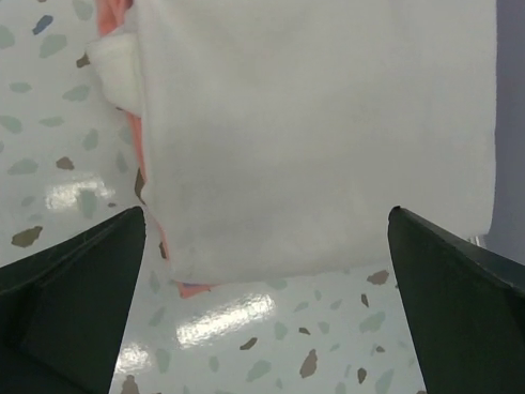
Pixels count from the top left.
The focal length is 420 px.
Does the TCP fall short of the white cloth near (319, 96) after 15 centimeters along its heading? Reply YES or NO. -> NO
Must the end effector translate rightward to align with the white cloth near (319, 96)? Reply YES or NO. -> YES
